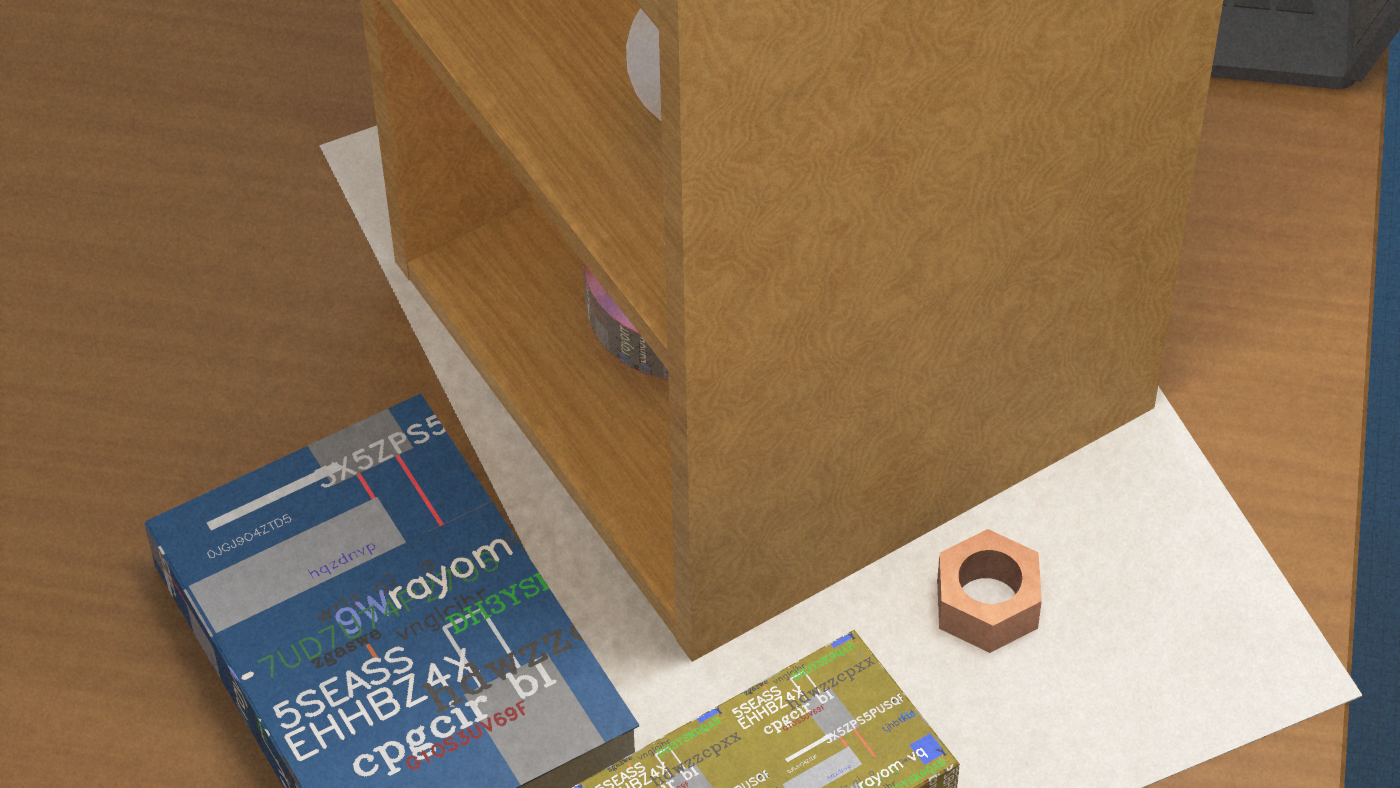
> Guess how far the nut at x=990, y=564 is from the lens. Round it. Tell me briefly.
Approximately 1.3 meters.
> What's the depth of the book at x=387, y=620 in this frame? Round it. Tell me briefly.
Maybe 1.3 meters.
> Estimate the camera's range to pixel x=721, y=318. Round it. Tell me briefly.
Roughly 1.2 meters from the viewpoint.
